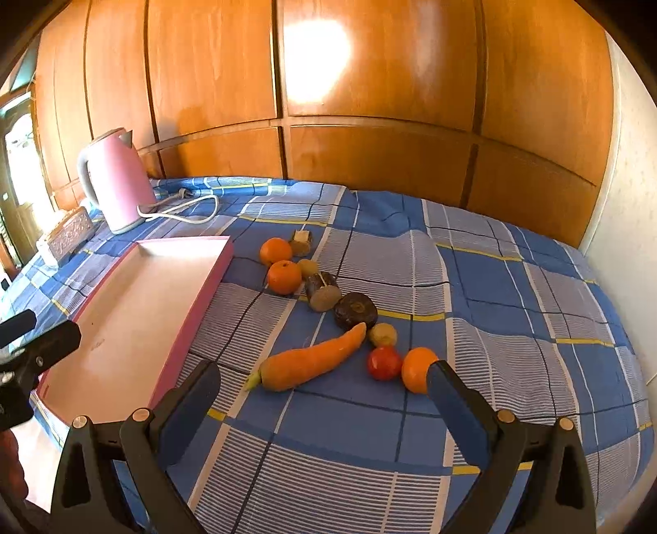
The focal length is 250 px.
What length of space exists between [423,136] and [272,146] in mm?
312

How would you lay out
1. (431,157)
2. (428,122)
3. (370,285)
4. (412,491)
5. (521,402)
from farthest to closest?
1. (431,157)
2. (428,122)
3. (370,285)
4. (521,402)
5. (412,491)

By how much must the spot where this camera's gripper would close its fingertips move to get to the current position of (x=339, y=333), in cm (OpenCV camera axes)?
(1.5, 0.9, 11.6)

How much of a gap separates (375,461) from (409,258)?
0.829 ft

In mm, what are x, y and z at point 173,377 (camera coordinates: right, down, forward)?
(-135, 82, 188)

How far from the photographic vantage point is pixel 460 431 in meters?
0.069

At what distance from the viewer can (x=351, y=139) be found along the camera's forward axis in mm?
432

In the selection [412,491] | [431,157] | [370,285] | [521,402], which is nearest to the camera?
[412,491]

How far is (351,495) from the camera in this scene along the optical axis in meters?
0.130

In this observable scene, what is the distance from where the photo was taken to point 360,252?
0.345 metres

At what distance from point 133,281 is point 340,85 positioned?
48.8 cm

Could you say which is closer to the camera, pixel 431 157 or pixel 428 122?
pixel 428 122

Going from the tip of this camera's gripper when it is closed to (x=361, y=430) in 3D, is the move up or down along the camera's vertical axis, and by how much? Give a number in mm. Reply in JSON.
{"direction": "down", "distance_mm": 73}

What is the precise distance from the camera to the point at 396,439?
0.526 ft

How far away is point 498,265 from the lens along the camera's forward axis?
1.040ft

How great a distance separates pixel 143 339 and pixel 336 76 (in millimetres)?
517

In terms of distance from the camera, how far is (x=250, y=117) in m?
0.434

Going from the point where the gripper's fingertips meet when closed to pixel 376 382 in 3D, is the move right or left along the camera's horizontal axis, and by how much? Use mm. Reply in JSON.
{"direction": "right", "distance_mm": 44}

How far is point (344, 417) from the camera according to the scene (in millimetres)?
177

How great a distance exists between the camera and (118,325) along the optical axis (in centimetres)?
23.8

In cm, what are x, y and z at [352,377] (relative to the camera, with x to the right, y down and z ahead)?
(2.5, 7.8, 20.5)

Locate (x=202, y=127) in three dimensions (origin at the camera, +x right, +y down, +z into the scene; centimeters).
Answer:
(-28.4, -37.6, 45.9)

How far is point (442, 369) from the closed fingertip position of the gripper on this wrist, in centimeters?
6.1

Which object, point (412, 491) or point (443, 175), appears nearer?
point (412, 491)

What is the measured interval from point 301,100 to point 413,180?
27.7cm

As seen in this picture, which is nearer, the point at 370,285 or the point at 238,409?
the point at 238,409

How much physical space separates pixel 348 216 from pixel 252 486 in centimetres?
37.9
